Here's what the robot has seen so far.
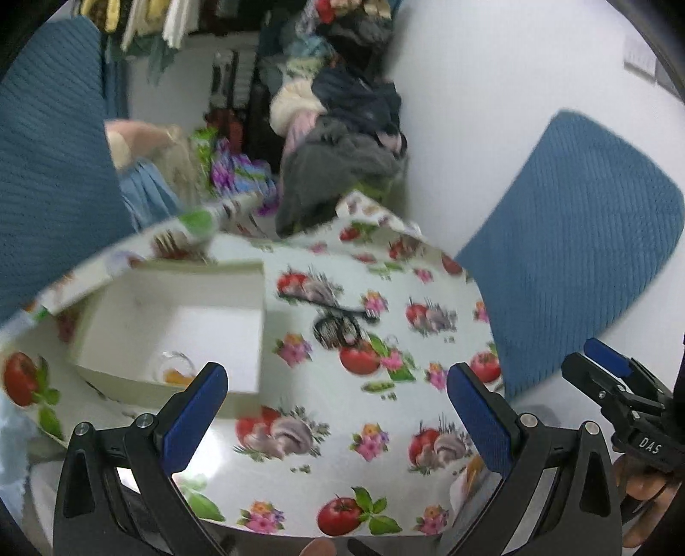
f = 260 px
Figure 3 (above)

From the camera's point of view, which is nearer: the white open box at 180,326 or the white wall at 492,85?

the white open box

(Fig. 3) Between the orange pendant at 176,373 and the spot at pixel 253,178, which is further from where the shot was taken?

the spot at pixel 253,178

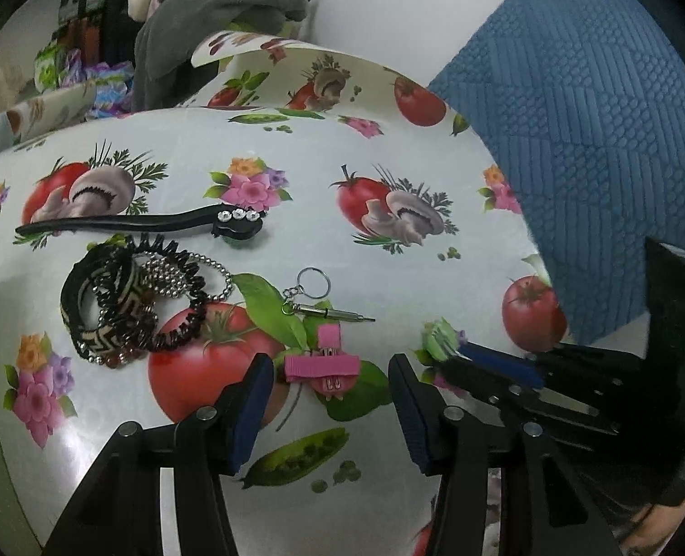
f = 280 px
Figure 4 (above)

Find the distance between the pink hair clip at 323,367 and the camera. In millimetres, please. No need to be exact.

~120 mm

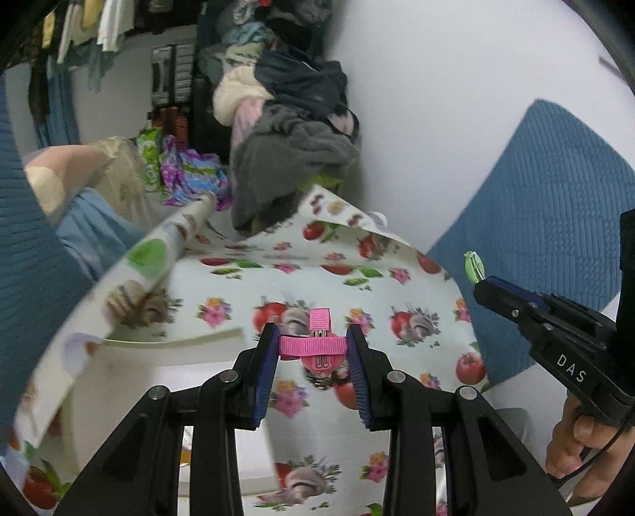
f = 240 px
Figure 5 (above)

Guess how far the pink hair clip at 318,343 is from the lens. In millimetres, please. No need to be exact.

~112 mm

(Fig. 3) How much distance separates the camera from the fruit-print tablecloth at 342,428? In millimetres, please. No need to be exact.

~311 mm

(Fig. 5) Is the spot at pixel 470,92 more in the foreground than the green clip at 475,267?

no

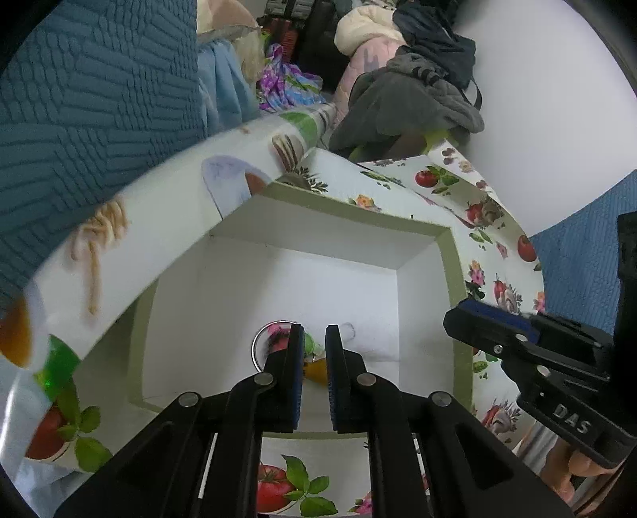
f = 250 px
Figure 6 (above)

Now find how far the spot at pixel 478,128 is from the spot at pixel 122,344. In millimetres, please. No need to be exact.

~857 mm

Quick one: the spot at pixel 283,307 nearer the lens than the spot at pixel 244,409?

no

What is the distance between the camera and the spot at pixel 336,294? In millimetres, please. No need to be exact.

~272 mm

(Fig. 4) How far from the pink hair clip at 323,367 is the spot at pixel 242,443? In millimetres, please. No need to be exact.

~57 mm

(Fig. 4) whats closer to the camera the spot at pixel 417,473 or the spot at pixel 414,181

the spot at pixel 417,473

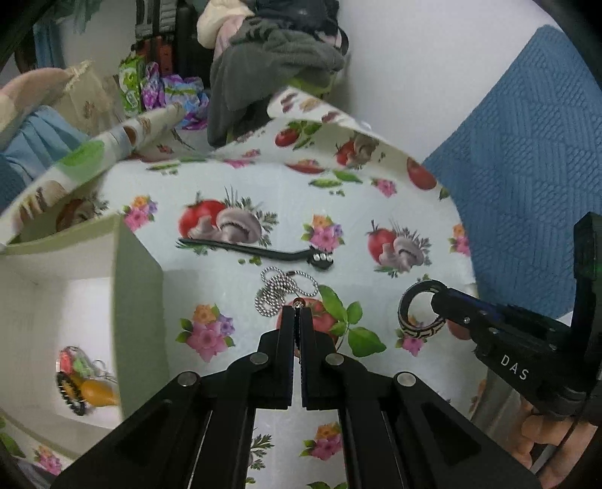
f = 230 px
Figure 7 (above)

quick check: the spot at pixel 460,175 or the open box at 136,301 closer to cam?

the open box at 136,301

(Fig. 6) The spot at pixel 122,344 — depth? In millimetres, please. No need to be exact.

~152 mm

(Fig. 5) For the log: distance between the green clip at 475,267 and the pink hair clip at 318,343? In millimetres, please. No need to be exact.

~133 mm

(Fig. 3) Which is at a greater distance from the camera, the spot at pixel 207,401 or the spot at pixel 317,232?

the spot at pixel 317,232

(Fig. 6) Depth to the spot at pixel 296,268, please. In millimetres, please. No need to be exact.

~271 mm

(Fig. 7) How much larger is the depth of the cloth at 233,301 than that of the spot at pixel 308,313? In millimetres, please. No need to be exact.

~109 mm

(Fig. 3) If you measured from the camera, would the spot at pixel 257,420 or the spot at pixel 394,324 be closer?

the spot at pixel 257,420

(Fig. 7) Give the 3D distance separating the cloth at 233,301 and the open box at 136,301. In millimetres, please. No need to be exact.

~103 mm

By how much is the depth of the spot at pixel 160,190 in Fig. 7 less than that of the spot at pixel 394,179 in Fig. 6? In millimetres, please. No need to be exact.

387 mm

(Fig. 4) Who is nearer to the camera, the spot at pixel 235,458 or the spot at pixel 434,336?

the spot at pixel 235,458

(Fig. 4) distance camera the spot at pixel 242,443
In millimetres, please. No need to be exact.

~67 mm

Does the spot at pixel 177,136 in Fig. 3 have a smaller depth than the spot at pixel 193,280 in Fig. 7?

no

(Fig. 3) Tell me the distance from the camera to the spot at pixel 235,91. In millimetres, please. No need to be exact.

~1152 mm

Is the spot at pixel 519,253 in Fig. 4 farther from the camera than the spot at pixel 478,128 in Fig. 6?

no

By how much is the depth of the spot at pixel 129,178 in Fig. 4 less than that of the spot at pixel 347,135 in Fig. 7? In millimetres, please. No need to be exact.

303 mm

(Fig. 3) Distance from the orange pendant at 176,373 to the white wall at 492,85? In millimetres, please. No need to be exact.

~956 mm

